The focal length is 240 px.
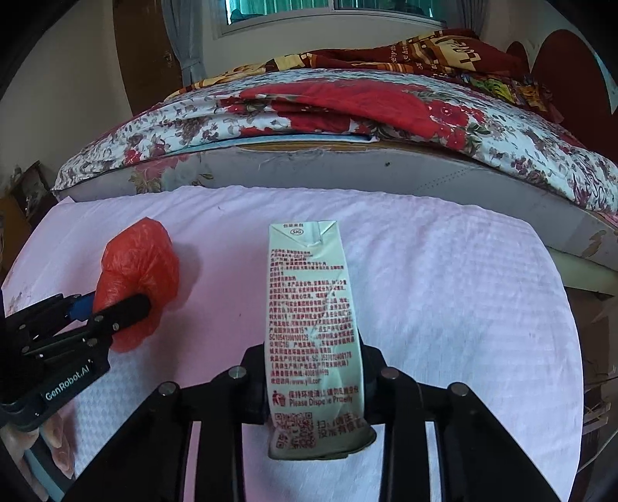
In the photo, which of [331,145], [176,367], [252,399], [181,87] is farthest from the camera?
[181,87]

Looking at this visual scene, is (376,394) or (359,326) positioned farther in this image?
(359,326)

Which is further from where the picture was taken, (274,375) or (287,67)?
(287,67)

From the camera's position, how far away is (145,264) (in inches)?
5.22

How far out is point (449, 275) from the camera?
0.150 m

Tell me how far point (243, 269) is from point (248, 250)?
0.020 meters

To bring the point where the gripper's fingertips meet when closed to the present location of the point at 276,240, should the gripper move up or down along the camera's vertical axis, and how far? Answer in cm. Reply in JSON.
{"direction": "up", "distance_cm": 4.9}

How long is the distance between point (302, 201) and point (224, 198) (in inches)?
3.48

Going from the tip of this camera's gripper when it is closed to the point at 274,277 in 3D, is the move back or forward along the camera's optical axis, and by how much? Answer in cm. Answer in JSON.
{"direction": "back", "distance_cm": 2.9}

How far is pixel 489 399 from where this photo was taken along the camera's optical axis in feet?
0.303

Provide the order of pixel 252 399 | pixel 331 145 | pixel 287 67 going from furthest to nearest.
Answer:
pixel 287 67, pixel 331 145, pixel 252 399

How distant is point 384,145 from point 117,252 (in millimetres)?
274

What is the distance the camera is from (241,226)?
0.675 ft

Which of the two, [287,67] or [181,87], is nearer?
[287,67]

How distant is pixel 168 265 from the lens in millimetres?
150

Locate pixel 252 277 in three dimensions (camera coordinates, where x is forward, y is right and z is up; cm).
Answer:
(16.8, -4.3, -0.8)

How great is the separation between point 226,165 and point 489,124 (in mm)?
353

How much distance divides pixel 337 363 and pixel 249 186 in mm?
277

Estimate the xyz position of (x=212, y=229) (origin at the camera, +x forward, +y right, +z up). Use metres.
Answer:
(0.208, -0.093, 0.034)

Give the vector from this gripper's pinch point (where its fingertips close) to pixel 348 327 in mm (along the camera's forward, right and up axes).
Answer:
(-43, 13, 13)

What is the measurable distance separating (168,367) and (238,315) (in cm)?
6.3

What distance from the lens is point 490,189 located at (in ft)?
0.706

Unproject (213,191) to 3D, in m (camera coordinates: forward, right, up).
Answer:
(0.257, -0.117, 0.089)

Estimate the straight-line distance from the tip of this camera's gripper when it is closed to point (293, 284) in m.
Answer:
0.043

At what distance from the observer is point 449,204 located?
0.658 ft

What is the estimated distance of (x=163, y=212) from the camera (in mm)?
241

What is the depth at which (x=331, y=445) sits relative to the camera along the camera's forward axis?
0.198 ft
